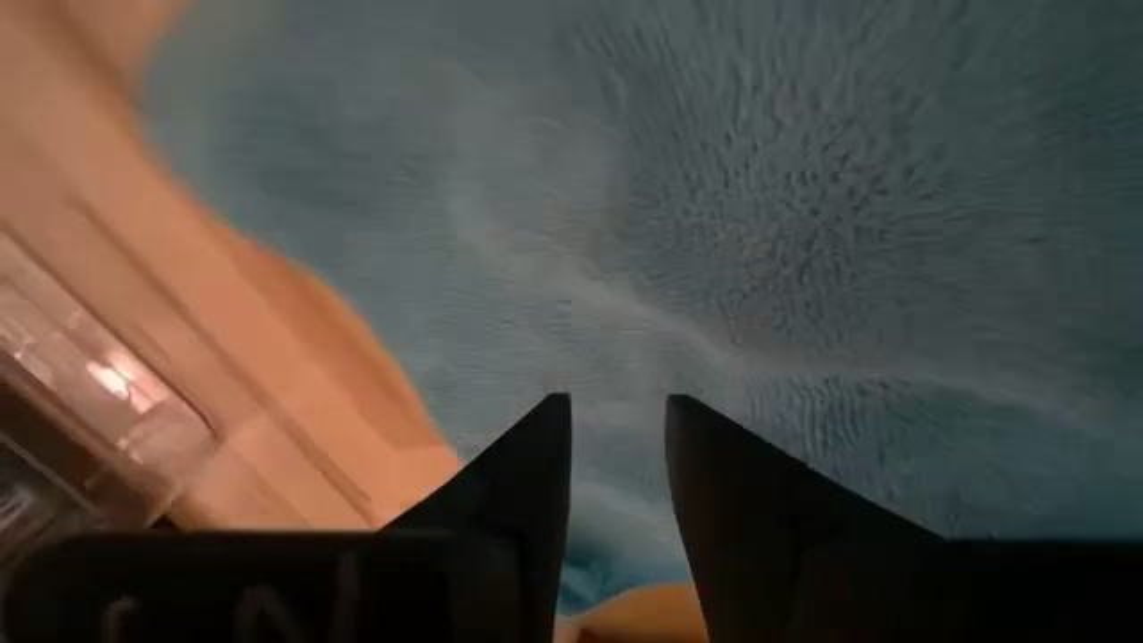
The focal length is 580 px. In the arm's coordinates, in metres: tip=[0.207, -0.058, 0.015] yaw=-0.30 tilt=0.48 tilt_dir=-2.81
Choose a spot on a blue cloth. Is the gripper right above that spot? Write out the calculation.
Blue cloth: at (615, 420)
Going straight down, the gripper lands at: (669, 345)
Error right in the picture ≈ -0.013 m
Error up in the picture ≈ -0.030 m
Picture right, in the arm's axes = (cos(yaw), sin(yaw)) = (cos(-0.30), sin(-0.30)) = (0.955, -0.296)
Picture up, in the arm's axes = (-sin(yaw), cos(yaw)) = (0.296, 0.955)
Move = error right × picture right + error up × picture up = -0.013 × (0.955, -0.296) + (-0.030) × (0.296, 0.955) = (-0.021, -0.025) m
Goal = tip + move = (0.207, -0.058) + (-0.021, -0.025) = (0.186, -0.083) m
Length of the move = √((-0.021)² + (-0.025)²) = 0.033 m
Lined up (within 0.02 m)? 0.033 ≥ 0.02, so no
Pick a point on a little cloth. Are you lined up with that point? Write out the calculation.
Little cloth: at (615, 365)
Going straight down, the gripper lands at: (669, 345)
Error right in the picture ≈ -0.014 m
Error up in the picture ≈ -0.010 m
Picture right, in the arm's axes = (cos(yaw), sin(yaw)) = (cos(-0.30), sin(-0.30)) = (0.955, -0.296)
Picture up, in the arm's axes = (-sin(yaw), cos(yaw)) = (0.296, 0.955)
Move = error right × picture right + error up × picture up = -0.014 × (0.955, -0.296) + (-0.010) × (0.296, 0.955) = (-0.016, -0.005) m
Goal = tip + move = (0.207, -0.058) + (-0.016, -0.005) = (0.191, -0.063) m
Length of the move = √((-0.016)² + (-0.005)²) = 0.017 m
Lined up (within 0.02 m)? 0.017 < 0.02, so yes
